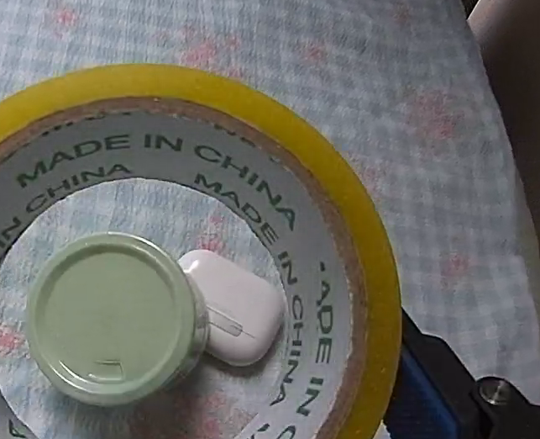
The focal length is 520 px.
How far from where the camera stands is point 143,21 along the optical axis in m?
0.291

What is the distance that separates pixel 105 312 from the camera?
19.0 centimetres

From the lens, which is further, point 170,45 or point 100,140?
point 170,45

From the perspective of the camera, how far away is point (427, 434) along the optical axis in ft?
0.271

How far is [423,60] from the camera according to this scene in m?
0.354

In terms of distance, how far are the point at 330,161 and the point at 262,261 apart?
0.545 feet

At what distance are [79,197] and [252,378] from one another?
12.0 cm

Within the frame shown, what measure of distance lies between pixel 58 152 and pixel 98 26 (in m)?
0.228

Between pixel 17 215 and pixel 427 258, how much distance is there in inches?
9.50

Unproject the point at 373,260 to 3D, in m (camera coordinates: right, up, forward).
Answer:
(0.019, -0.008, 0.092)

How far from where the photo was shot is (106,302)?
0.192 meters

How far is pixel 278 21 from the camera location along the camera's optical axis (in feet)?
1.064

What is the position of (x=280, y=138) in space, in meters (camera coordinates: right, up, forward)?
(0.002, 0.014, 0.090)

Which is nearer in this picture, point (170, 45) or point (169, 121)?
point (169, 121)

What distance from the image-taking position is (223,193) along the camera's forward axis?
0.104 meters

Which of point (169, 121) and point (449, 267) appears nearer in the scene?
point (169, 121)

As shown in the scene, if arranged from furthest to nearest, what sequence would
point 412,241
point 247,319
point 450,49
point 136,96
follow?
1. point 450,49
2. point 412,241
3. point 247,319
4. point 136,96

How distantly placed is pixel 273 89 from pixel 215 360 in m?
0.159

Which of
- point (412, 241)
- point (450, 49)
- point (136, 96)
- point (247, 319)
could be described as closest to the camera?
point (136, 96)

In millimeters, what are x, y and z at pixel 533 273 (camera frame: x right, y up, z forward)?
(175, -41, 306)

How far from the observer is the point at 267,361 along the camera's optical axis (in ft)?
0.774

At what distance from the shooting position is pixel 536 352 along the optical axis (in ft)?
0.926

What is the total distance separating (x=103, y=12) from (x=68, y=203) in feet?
0.428
